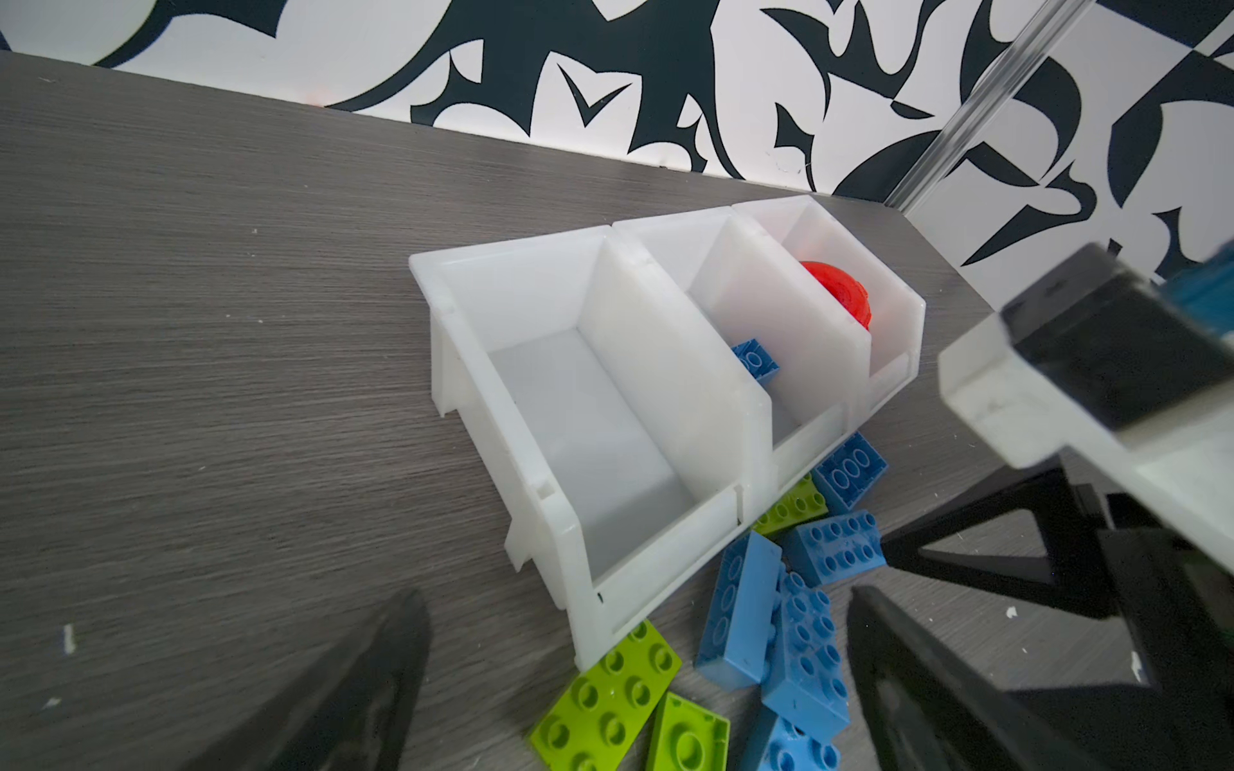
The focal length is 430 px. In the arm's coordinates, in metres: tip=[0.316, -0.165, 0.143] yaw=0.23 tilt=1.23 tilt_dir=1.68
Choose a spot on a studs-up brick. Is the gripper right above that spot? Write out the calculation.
Studs-up brick: pixel (585, 734)
Where the gripper would land: (530, 703)
Gap right in the picture ≈ 0.019 m
Gap up in the picture ≈ -0.011 m
Picture right, in the arm's axes = (cos(yaw), sin(yaw)) = (cos(0.23), sin(0.23)) = (0.974, 0.228)
Picture up, in the arm's axes = (-sin(yaw), cos(yaw)) = (-0.228, 0.974)
Move = gap right * picture right + gap up * picture up = 0.019 * (0.974, 0.228) + (-0.011) * (-0.228, 0.974) = (0.021, -0.006) m
New position = tip + move = (0.316, -0.165) + (0.021, -0.006) = (0.337, -0.171) m
Length of the move = sqrt(0.021^2 + (-0.006)^2) = 0.022 m
Lined up (within 0.02 m)? 0.022 >= 0.02, so no
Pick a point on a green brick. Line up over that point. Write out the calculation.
Green brick: pixel (691, 732)
Where the gripper would land: (530, 703)
Gap right in the picture ≈ 0.069 m
Gap up in the picture ≈ -0.009 m
Picture right, in the arm's axes = (cos(yaw), sin(yaw)) = (cos(0.23), sin(0.23)) = (0.974, 0.228)
Picture up, in the arm's axes = (-sin(yaw), cos(yaw)) = (-0.228, 0.974)
Move = gap right * picture right + gap up * picture up = 0.069 * (0.974, 0.228) + (-0.009) * (-0.228, 0.974) = (0.069, 0.007) m
New position = tip + move = (0.316, -0.165) + (0.069, 0.007) = (0.385, -0.158) m
Length of the move = sqrt(0.069^2 + 0.007^2) = 0.069 m
Lined up already (within 0.02 m)? 0.069 >= 0.02, so no
